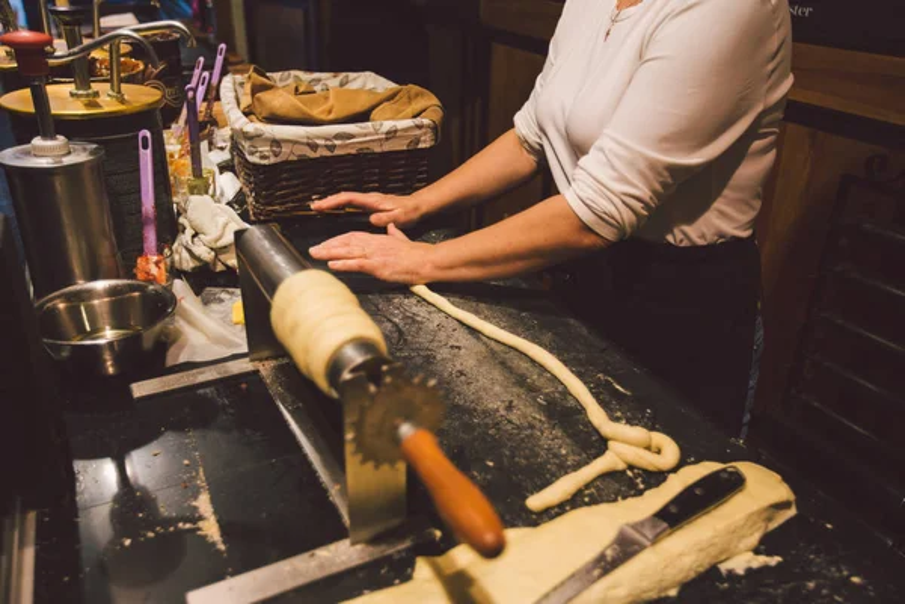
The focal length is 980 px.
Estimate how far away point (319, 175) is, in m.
1.760
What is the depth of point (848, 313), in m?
2.056
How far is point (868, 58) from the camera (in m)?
1.865
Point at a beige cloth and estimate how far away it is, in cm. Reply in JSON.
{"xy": [334, 103], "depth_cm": 178.5}
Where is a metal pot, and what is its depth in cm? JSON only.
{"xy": [104, 323], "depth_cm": 140.1}
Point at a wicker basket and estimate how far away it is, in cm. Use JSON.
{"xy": [323, 153], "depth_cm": 172.7}
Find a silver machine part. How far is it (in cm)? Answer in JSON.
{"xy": [344, 376], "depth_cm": 99.4}
